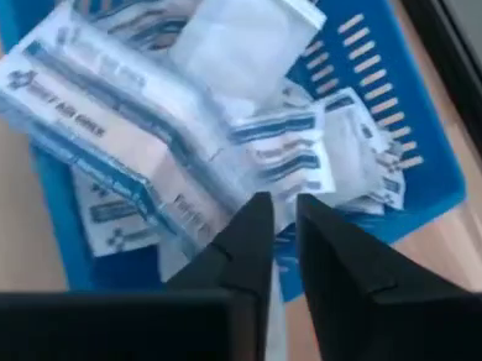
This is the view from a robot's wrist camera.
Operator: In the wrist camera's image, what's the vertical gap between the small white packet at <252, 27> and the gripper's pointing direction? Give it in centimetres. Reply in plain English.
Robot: The up/down move of the end effector in its own frame that lines it up with the small white packet at <252, 27> is 4.4 centimeters up.
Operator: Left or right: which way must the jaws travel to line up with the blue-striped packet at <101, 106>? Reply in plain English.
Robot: The blue-striped packet at <101, 106> is positioned to the gripper's left.
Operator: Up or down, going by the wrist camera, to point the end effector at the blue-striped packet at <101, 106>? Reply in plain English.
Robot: Pointing the TCP at the blue-striped packet at <101, 106> means moving it in the image up.
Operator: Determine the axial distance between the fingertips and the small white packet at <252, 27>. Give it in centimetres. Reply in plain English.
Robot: The along-axis distance from the fingertips to the small white packet at <252, 27> works out to 4.0 centimeters.
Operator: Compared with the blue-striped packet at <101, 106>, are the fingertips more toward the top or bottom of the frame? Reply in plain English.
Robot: The fingertips are closer to the bottom edge than the blue-striped packet at <101, 106>.
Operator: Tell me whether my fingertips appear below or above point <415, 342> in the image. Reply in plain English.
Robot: The fingertips appear above point <415, 342> in the image.
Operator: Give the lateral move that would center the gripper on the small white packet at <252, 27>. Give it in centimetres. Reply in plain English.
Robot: To line the gripper up with the small white packet at <252, 27>, it needs to move 0.9 centimeters left.
